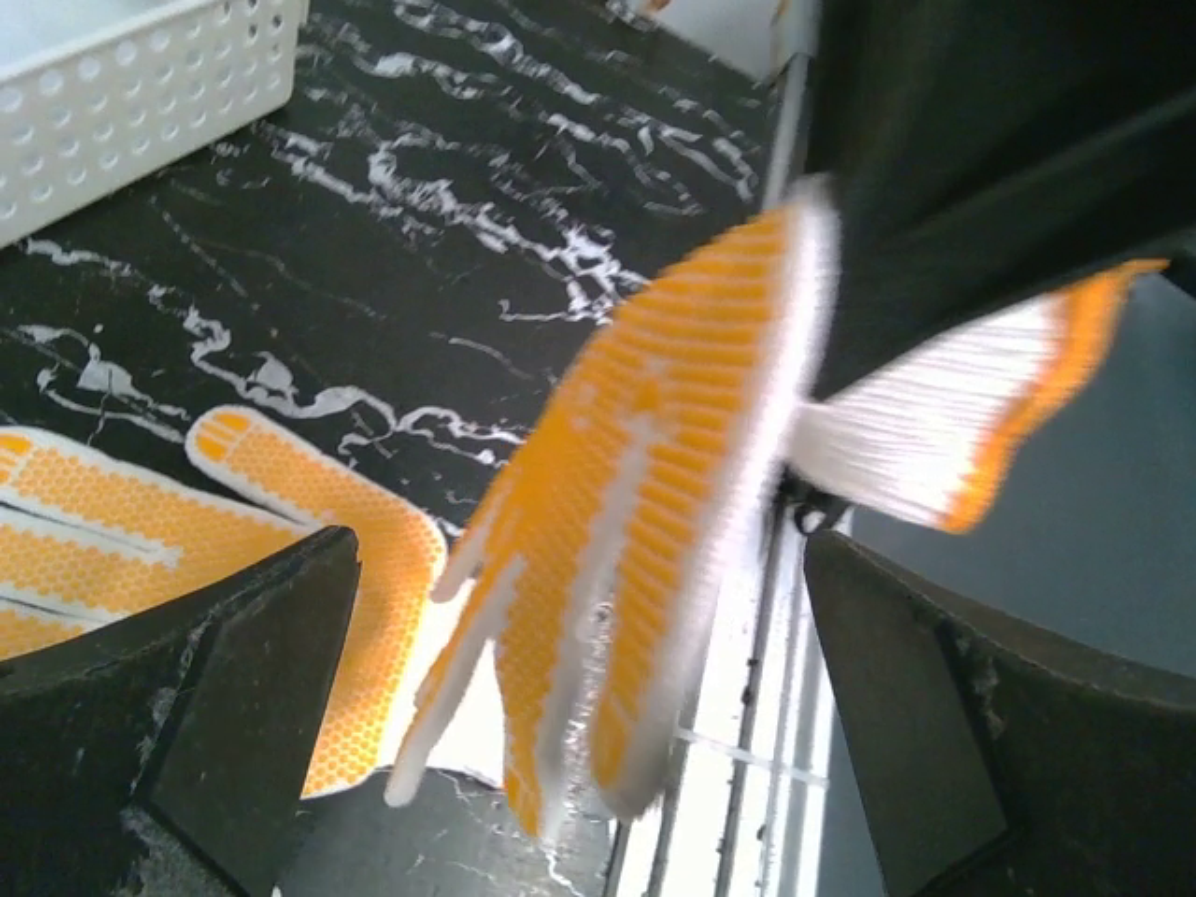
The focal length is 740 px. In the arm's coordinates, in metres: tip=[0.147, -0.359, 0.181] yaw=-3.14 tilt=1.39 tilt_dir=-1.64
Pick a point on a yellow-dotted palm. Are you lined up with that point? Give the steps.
Yellow-dotted palm: pixel (625, 505)
Going straight down, the gripper lands at: (580, 546)
Offset right in the image ≈ 0.000 m
Offset up in the image ≈ 0.001 m
Image right, in the arm's axes = (cos(yaw), sin(yaw)) = (cos(-3.14), sin(-3.14)) = (-1.000, -0.002)
Image up, in the arm's axes = (-sin(yaw), cos(yaw)) = (0.002, -1.000)
Move = offset right × image right + offset up × image up = 0.000 × (-1.000, -0.002) + 0.001 × (0.002, -1.000) = (0.000, -0.001) m
Target = tip + move = (0.147, -0.359) + (0.000, -0.001) = (0.147, -0.360) m
Length of the move = √(0.000² + (-0.001)²) = 0.001 m
Lined up (within 0.02 m)? 0.001 < 0.02, so yes
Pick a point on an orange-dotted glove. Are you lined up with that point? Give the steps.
Orange-dotted glove: pixel (105, 541)
Going straight down, the gripper lands at: (580, 546)
Offset right in the image ≈ -0.120 m
Offset up in the image ≈ 0.041 m
Image right, in the arm's axes = (cos(yaw), sin(yaw)) = (cos(-3.14), sin(-3.14)) = (-1.000, -0.002)
Image up, in the arm's axes = (-sin(yaw), cos(yaw)) = (0.002, -1.000)
Move = offset right × image right + offset up × image up = -0.120 × (-1.000, -0.002) + 0.041 × (0.002, -1.000) = (0.120, -0.041) m
Target = tip + move = (0.147, -0.359) + (0.120, -0.041) = (0.267, -0.400) m
Length of the move = √(0.120² + (-0.041)²) = 0.127 m
Lined up (within 0.02 m)? 0.127 ≥ 0.02, so no
